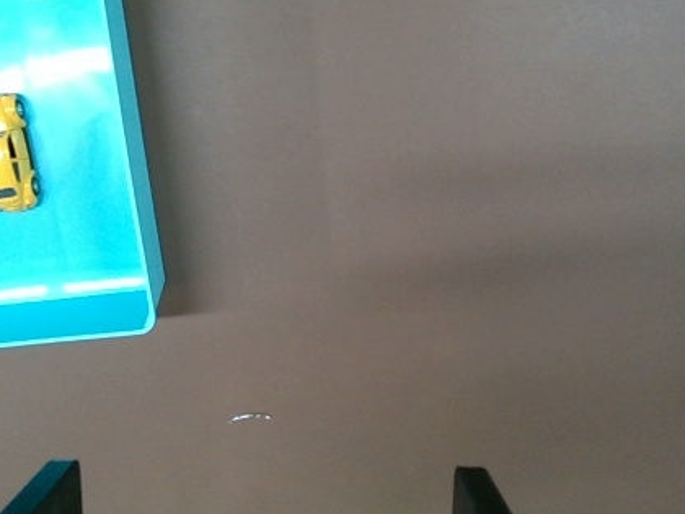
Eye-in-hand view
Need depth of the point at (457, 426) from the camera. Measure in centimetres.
The camera is 67.0 cm from the point at (457, 426).

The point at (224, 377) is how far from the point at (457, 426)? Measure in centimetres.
Estimated: 25.0 cm.

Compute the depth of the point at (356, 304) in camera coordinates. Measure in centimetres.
62.8 cm.

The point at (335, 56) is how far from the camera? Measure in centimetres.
The point at (335, 56) sits about 57.1 cm away.

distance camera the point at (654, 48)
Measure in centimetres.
The depth is 59.7 cm.

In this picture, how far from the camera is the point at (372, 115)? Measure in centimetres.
The camera is 58.6 cm from the point at (372, 115).

